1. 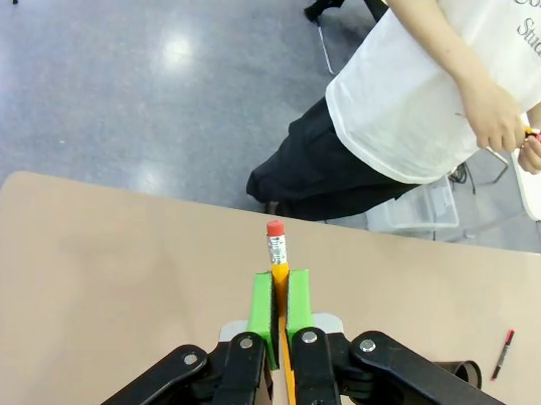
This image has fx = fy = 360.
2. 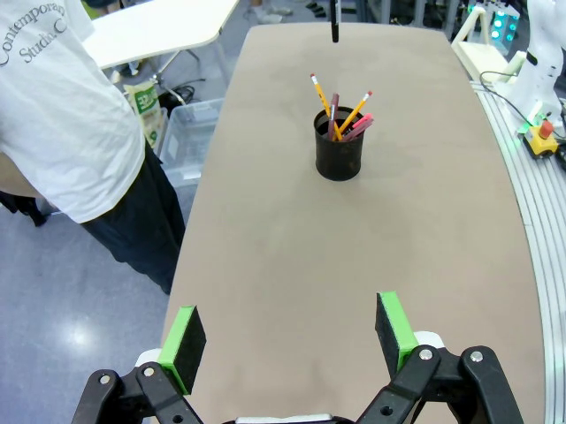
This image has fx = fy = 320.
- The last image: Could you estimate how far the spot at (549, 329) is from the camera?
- I'd say 0.49 m.
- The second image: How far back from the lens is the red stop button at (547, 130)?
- 0.63 m, roughly.
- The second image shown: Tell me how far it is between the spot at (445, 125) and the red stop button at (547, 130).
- Estimated: 0.36 m.
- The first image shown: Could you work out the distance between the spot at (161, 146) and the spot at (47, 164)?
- Looks like 0.48 m.
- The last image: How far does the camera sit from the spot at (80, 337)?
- Maybe 1.36 m.
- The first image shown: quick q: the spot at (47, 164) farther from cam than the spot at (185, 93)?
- no
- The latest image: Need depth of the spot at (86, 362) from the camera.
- Looks like 1.29 m.
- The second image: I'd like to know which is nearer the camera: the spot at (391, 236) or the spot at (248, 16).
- the spot at (391, 236)
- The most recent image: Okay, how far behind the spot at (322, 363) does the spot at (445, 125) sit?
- Roughly 0.19 m farther from the camera.
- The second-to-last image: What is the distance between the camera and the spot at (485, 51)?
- I'd estimate 0.43 m.
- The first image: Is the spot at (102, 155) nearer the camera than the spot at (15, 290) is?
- no
